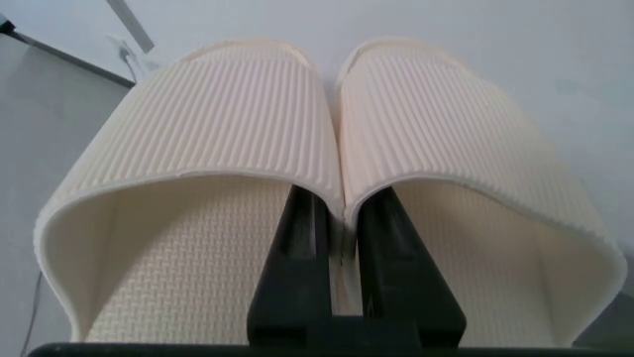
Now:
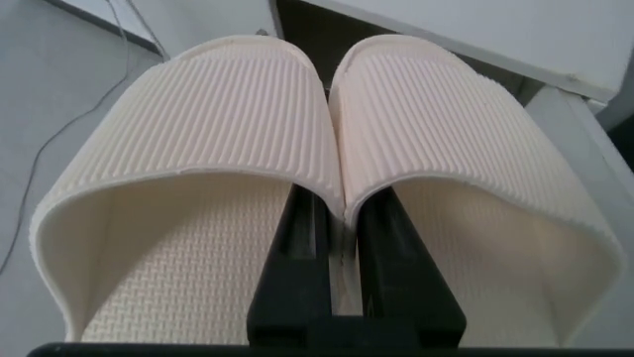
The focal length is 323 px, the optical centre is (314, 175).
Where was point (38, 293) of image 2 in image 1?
out of view
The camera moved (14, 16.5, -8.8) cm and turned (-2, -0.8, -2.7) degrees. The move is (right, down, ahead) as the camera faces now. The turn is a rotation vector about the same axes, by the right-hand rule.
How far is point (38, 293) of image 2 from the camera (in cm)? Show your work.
Same point in image 1: out of view, so can't triangulate
Estimated depth: about 102.9 cm
